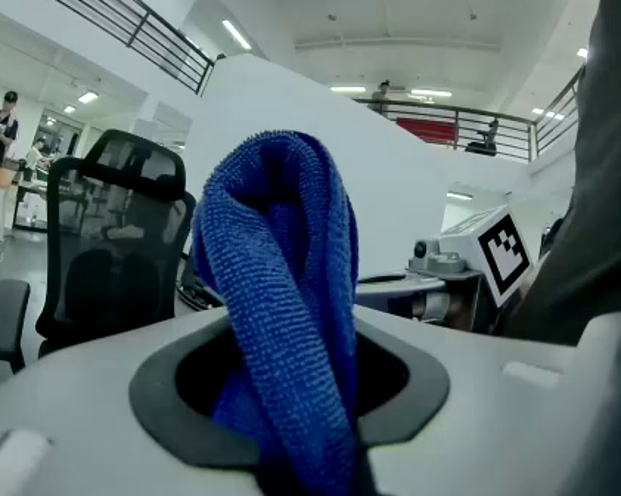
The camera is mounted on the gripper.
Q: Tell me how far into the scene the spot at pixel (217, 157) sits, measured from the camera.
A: 281.6cm
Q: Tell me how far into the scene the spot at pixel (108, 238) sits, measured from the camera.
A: 53.8cm
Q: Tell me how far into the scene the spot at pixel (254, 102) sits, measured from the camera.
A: 263.4cm
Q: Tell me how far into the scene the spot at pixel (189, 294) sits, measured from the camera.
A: 195.7cm
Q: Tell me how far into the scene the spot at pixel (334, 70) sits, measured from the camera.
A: 516.3cm
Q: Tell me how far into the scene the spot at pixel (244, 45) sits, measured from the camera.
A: 365.2cm
